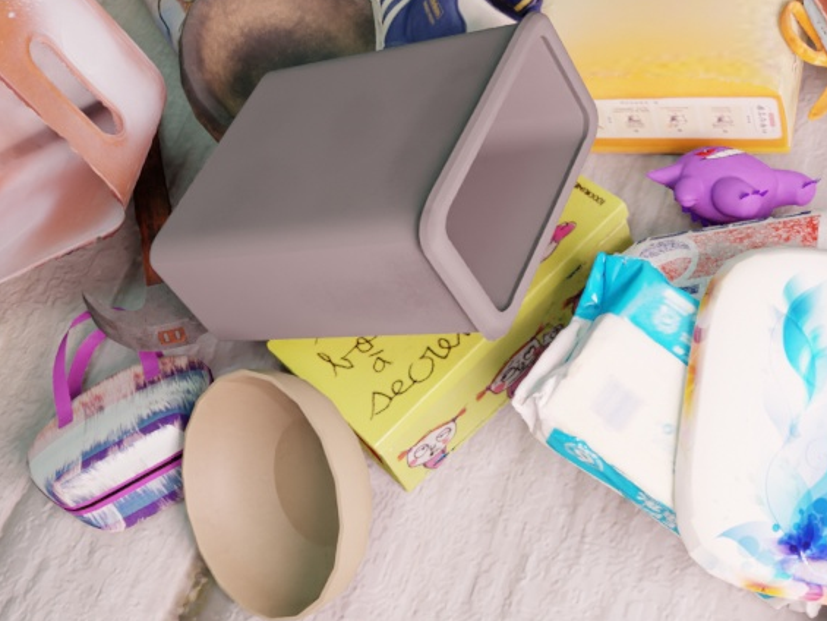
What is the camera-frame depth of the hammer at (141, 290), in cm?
101.8
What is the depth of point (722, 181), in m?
0.845
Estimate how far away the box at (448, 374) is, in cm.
87.0
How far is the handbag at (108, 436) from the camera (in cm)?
93.1
